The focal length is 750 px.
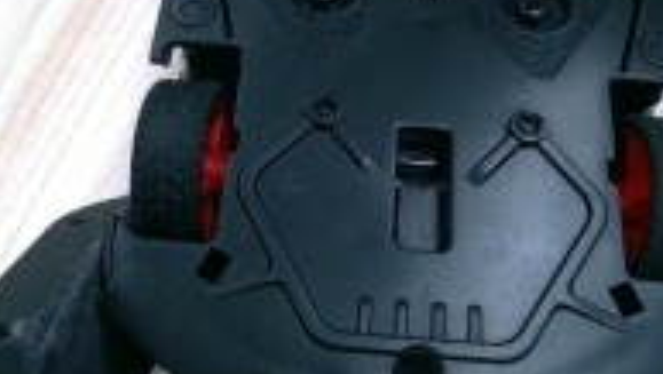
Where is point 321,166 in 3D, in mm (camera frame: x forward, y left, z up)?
(76, 1, 2)

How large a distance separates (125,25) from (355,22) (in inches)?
2.78

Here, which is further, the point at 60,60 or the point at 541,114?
the point at 60,60

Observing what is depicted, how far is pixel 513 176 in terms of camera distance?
0.076m

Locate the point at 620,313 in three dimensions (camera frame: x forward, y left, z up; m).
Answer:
(0.071, -0.028, -0.012)

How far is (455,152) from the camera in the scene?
0.077 meters

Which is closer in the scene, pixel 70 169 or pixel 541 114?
pixel 541 114

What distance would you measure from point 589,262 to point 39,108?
0.100 metres

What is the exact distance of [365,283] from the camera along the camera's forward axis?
71 mm

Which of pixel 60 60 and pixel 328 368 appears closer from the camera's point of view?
pixel 328 368

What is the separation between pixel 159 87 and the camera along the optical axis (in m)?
0.080

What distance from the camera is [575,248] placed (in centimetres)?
7.3

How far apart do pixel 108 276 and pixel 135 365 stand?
1.6cm

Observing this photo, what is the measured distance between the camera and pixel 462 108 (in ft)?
0.258

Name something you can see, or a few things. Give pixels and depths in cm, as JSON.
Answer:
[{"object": "red-hubbed wheels", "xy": [180, 159], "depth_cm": 7.5}]

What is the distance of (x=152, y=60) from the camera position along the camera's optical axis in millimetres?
82

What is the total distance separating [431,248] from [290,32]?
2.9 cm

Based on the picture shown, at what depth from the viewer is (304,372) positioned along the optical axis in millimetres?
67
